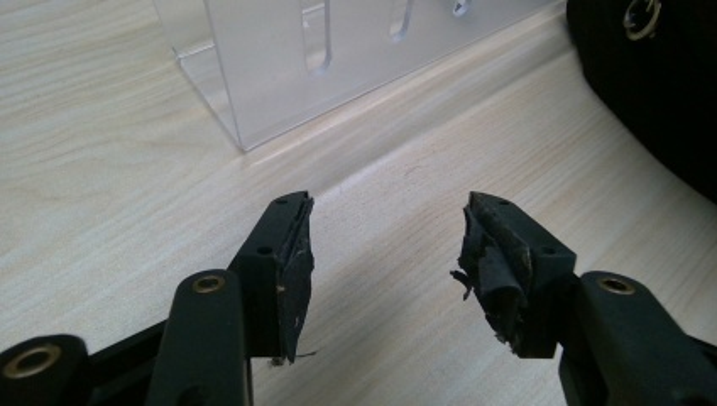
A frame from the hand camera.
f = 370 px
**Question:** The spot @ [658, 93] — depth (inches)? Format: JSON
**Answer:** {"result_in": 7.0}

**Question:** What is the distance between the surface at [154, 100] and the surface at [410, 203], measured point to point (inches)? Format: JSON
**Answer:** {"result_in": 4.8}

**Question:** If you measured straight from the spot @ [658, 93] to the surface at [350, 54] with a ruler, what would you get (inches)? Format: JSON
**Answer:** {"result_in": 6.0}

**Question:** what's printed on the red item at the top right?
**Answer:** It's black, not red, and no print is visible

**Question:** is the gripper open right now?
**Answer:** Yes, jaws are apart

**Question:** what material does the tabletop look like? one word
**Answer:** Wood

